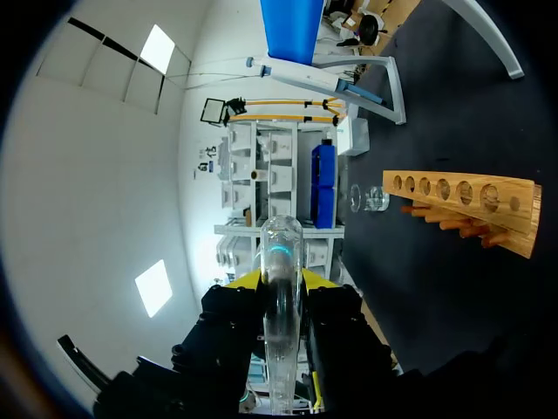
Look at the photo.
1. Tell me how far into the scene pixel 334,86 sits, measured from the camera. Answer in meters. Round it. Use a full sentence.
The camera sees pixel 334,86 at a depth of 0.23 m.
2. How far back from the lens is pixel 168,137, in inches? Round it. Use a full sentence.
In camera coordinates, pixel 168,137 has a depth of 81 in.
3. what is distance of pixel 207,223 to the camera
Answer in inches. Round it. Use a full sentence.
In camera coordinates, pixel 207,223 has a depth of 99 in.
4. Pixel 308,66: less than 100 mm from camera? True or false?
false
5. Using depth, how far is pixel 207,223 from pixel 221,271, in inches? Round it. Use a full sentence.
A string stretched from pixel 207,223 to pixel 221,271 would measure 32 in.
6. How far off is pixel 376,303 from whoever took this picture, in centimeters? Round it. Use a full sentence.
The distance from the camera to pixel 376,303 is 39 cm.
